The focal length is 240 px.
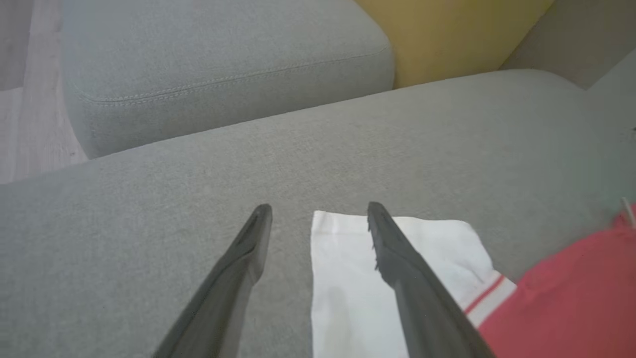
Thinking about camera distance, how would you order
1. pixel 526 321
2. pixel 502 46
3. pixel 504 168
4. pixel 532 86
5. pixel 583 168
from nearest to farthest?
pixel 526 321
pixel 504 168
pixel 583 168
pixel 532 86
pixel 502 46

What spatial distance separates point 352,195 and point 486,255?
0.112 metres

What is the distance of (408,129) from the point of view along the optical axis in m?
0.276

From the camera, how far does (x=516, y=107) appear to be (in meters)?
0.341

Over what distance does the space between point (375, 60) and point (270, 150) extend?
0.336 metres

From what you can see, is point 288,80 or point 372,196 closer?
point 372,196

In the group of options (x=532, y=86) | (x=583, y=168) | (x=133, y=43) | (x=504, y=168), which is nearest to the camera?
(x=504, y=168)

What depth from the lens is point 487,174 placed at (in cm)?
24.9

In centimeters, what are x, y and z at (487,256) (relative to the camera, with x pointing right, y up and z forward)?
(12.8, -5.1, 18.0)

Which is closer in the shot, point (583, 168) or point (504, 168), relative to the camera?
point (504, 168)

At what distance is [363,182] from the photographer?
0.223m

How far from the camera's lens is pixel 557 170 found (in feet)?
0.892

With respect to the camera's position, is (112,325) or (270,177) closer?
(112,325)

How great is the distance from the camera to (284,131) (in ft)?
0.845

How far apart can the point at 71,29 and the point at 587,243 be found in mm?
691

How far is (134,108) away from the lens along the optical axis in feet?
0.984

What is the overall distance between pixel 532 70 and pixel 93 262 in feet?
2.399

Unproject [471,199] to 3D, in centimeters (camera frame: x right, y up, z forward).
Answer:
(14.5, -0.9, 22.7)

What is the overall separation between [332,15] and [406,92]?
0.769 feet

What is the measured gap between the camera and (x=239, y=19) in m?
0.368

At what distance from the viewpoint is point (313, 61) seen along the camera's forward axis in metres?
0.388

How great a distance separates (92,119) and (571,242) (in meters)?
0.551

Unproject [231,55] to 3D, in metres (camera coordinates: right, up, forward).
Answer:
(-0.124, 0.192, 0.342)
